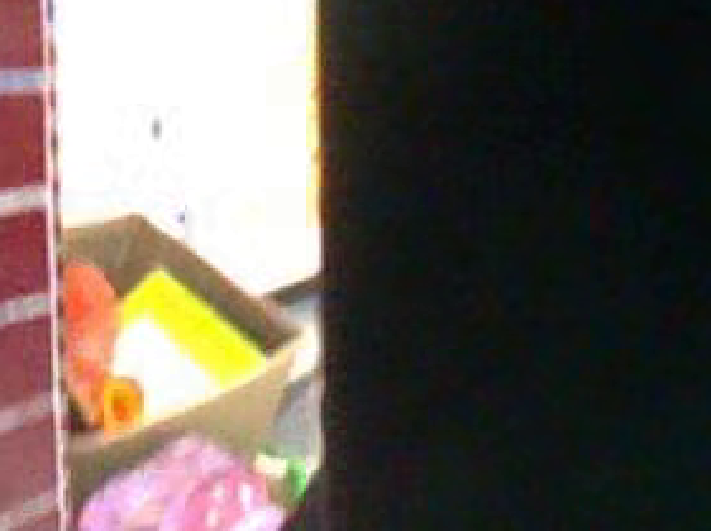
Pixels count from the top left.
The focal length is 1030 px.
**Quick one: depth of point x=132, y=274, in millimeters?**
It's 1086 mm away.

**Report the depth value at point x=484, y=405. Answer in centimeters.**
Approximately 5.6 cm.

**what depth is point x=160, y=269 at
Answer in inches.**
I'd say 41.5 in.

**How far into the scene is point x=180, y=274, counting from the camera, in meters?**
Close to 1.037 m.

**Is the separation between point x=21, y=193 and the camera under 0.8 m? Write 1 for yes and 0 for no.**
1

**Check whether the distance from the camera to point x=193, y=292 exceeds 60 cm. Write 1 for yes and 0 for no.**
1

